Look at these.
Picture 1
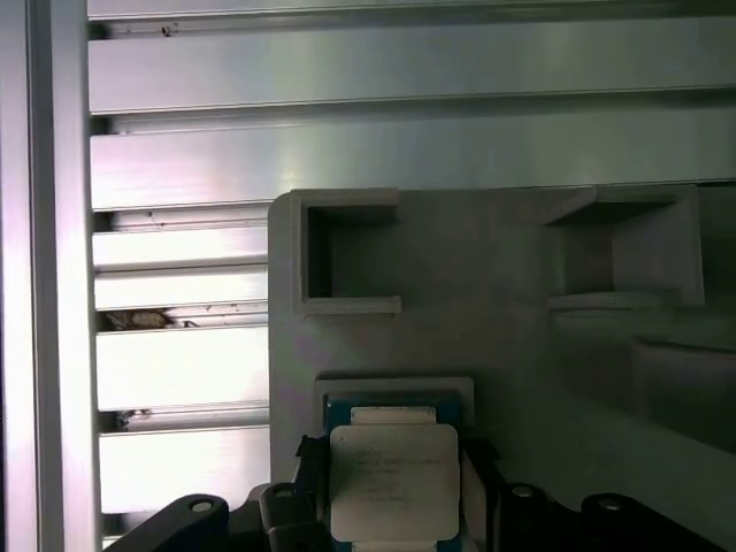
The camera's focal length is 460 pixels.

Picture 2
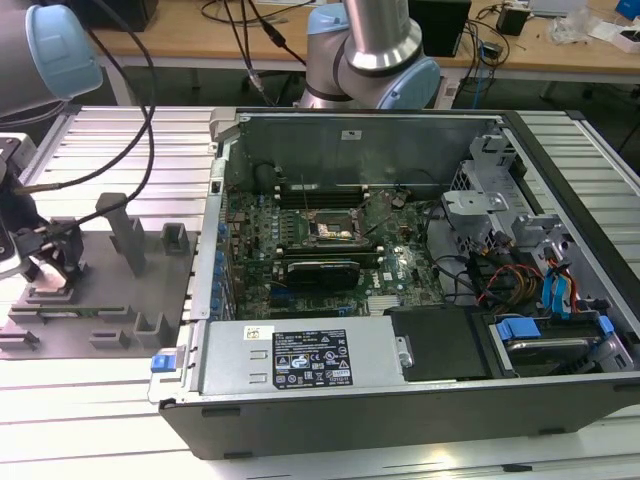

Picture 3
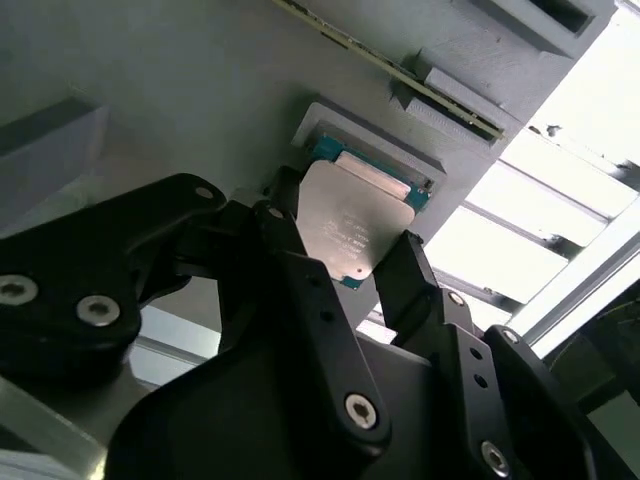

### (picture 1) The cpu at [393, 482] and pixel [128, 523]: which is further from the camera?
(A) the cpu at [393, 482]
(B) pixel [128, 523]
B

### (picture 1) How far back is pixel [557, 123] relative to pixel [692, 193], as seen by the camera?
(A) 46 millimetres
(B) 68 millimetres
A

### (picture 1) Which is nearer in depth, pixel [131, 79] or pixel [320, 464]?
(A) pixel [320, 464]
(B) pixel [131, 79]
A

